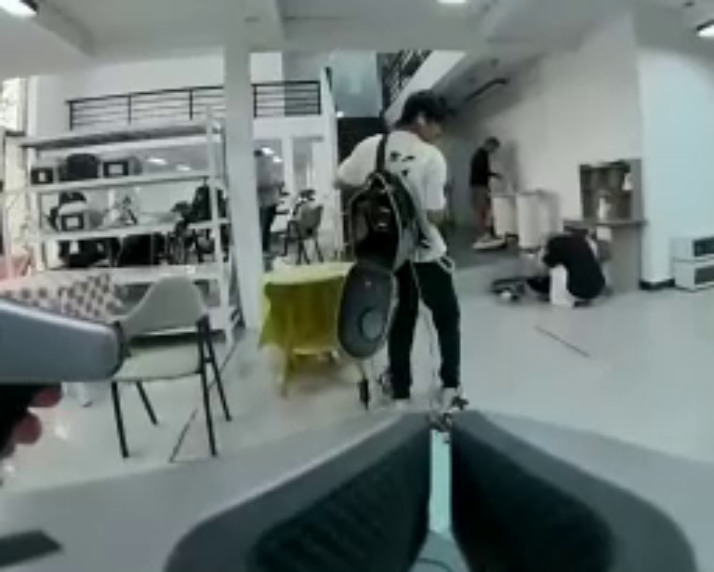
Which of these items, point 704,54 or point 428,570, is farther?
point 704,54

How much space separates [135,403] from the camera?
2.634 metres

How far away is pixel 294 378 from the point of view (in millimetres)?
2878

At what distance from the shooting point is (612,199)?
373.8cm

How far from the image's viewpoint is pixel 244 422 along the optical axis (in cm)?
234.2

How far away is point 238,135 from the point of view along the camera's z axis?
383.0 centimetres

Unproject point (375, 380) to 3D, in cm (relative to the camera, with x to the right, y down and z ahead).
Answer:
(10.2, 57.5, 257.8)

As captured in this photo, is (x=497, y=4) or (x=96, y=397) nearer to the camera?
(x=96, y=397)

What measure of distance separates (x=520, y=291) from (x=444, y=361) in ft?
6.950

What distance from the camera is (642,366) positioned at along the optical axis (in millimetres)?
2219

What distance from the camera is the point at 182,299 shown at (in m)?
2.237

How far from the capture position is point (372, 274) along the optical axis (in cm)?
185.4

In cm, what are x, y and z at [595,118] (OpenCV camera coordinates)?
(256.3, -176.6, 383.2)

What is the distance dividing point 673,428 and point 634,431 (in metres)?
0.191

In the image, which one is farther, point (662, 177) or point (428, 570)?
point (662, 177)

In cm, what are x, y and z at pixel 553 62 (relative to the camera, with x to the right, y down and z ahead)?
(238.2, -271.9, 431.9)

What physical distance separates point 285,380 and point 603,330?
7.503 ft

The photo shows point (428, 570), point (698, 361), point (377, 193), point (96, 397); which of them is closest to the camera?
point (428, 570)

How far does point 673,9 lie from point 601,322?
336.5 centimetres

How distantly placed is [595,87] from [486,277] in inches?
95.67

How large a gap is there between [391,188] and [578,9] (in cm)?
331.1

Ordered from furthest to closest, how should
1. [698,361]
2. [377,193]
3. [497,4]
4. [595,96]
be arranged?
[595,96] > [497,4] > [698,361] > [377,193]

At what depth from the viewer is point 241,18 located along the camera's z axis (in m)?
3.454
